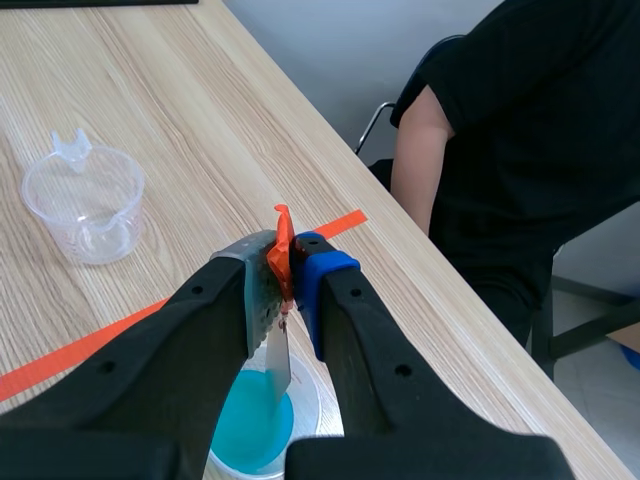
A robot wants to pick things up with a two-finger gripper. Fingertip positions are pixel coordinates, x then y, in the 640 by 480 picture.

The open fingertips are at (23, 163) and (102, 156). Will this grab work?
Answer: No

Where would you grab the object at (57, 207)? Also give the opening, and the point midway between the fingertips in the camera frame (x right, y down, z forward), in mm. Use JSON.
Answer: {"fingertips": [[120, 190], [154, 184]], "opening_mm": 32, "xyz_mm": [-188, -51, 389]}

